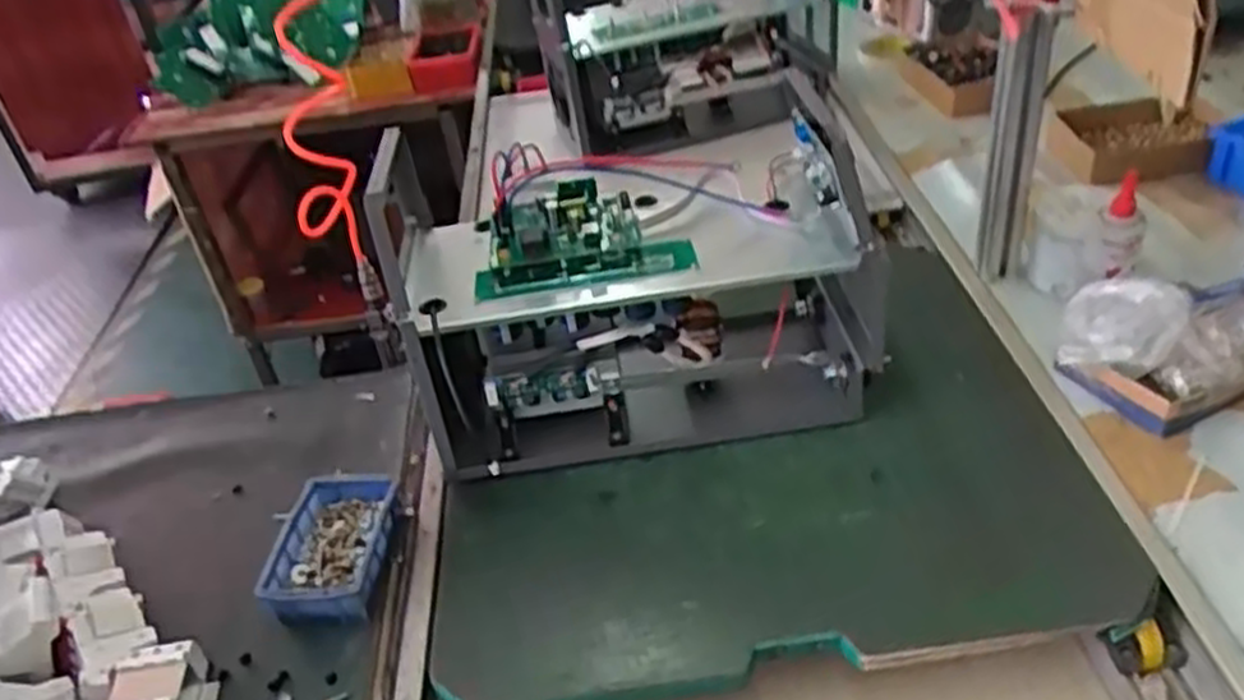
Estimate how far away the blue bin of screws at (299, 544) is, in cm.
87.2
